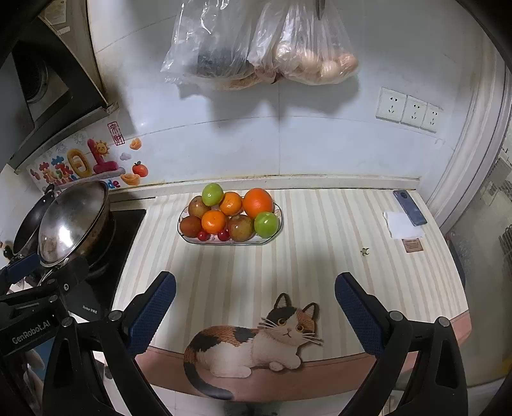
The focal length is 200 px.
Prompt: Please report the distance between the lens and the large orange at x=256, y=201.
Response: 18.8 inches

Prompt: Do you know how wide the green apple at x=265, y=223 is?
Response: 2.2 inches

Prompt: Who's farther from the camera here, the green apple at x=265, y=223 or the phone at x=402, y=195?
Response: the phone

